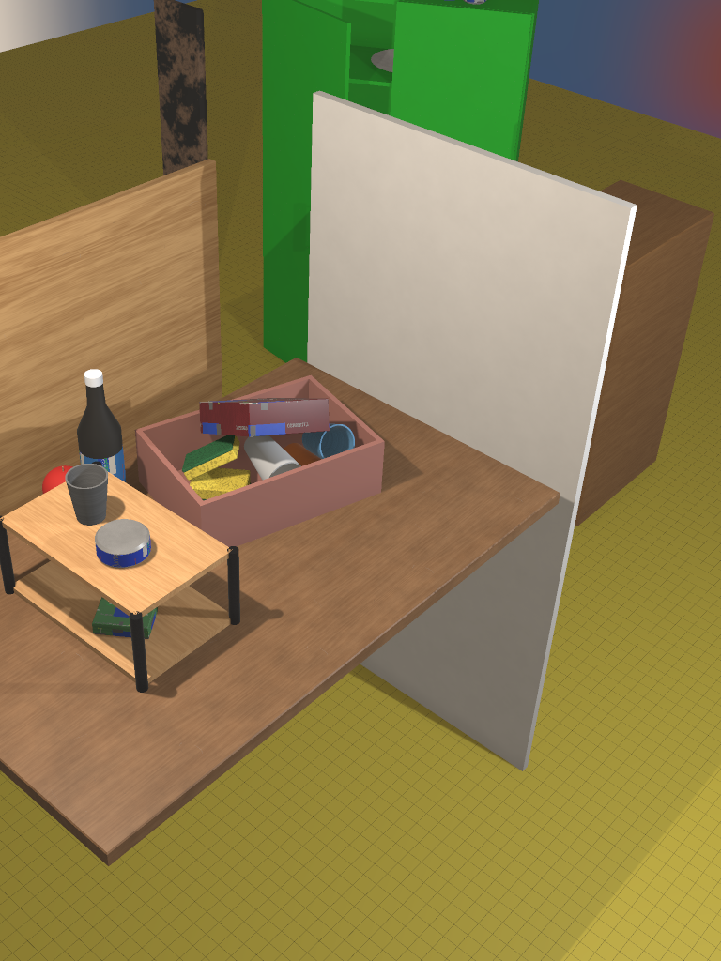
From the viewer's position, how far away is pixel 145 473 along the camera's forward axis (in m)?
2.283

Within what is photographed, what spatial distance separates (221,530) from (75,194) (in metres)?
3.568

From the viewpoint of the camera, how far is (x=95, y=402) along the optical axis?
6.851ft

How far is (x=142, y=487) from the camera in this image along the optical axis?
231.8 cm

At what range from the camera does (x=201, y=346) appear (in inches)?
111.92

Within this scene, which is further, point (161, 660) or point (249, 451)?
point (249, 451)

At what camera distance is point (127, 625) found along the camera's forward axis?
77.64 inches

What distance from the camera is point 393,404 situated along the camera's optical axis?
264.0 cm

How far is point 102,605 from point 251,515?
31.6cm

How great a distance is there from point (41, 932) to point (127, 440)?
1.061 metres

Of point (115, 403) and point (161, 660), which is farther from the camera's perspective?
point (115, 403)

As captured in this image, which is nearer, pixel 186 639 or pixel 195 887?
pixel 186 639

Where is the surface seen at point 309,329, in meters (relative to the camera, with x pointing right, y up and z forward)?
(-0.113, 0.333, 2.716)

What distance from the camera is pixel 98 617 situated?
78.06 inches

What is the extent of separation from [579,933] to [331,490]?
1.112 metres

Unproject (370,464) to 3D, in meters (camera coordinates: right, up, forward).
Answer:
(0.018, 0.030, 2.277)

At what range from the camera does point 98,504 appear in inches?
77.02
